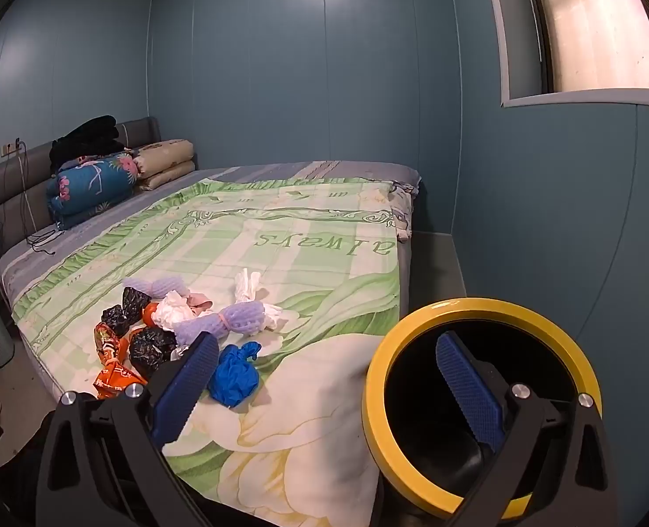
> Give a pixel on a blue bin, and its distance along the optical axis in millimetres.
I can't find the blue bin in this picture.
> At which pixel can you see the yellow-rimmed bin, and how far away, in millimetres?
(417, 336), 290 mm
